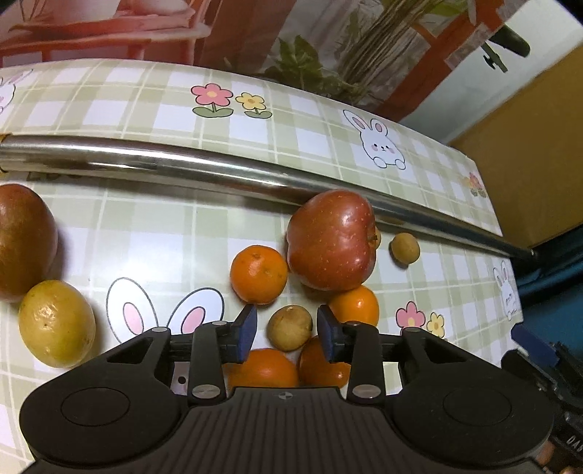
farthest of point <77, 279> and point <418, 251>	point <418, 251>
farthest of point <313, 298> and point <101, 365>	point <313, 298>
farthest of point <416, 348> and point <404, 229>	point <404, 229>
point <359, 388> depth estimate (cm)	6.3
